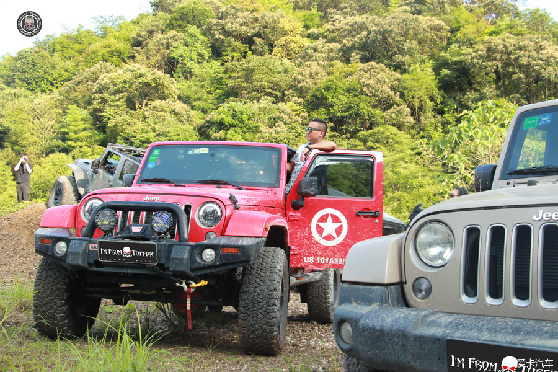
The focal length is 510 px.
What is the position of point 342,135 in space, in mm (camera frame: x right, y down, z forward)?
(4193, -3334, 33781)

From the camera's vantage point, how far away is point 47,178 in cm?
3491

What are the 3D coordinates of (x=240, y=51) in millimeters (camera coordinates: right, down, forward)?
(-4536, -15713, 59938)

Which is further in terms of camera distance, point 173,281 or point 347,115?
point 347,115

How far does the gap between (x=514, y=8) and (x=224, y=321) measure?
197ft

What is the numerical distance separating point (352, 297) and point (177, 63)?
5959 centimetres

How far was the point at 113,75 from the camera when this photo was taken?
141 ft

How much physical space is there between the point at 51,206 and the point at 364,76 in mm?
28968

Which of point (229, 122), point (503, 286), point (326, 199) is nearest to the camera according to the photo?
point (503, 286)

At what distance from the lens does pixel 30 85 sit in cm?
6575

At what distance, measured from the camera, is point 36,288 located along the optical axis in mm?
4098

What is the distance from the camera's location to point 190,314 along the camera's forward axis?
12.7ft

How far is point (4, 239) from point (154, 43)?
53.6 m

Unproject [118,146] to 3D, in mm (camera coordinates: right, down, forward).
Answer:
(-3854, -947, 12312)

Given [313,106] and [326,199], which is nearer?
[326,199]

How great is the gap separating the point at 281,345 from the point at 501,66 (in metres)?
38.0

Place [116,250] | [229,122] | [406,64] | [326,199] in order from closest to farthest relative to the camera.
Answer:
[116,250] → [326,199] → [229,122] → [406,64]

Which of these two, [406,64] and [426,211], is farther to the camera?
[406,64]

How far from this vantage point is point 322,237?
498cm

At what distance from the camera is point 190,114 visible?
4072 centimetres

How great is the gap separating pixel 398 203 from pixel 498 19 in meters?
44.0

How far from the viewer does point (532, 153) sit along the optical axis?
330 centimetres

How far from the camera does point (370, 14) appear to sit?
64.0 m
